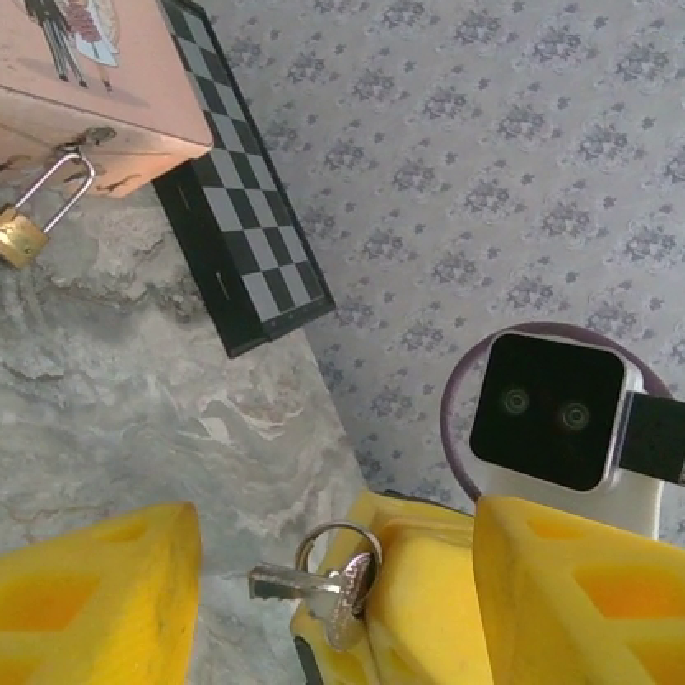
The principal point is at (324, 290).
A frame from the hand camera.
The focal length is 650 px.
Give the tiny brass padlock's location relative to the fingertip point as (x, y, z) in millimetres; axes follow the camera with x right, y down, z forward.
(-172, -65, 257)
